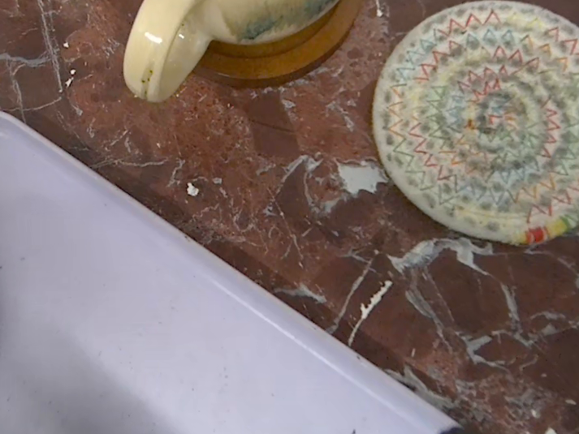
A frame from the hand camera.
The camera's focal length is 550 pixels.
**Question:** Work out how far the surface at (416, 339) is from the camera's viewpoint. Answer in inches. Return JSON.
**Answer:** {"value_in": 10.3}

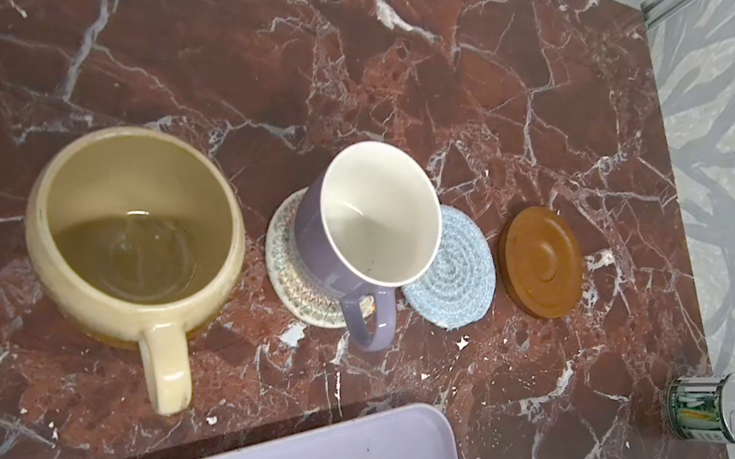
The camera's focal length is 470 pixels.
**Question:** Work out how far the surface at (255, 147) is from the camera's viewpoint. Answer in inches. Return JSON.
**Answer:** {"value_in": 14.8}

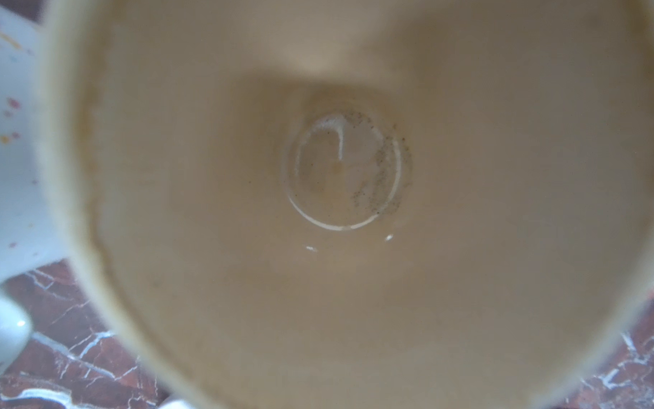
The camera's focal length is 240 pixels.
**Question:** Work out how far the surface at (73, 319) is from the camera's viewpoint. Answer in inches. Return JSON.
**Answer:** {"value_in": 5.6}

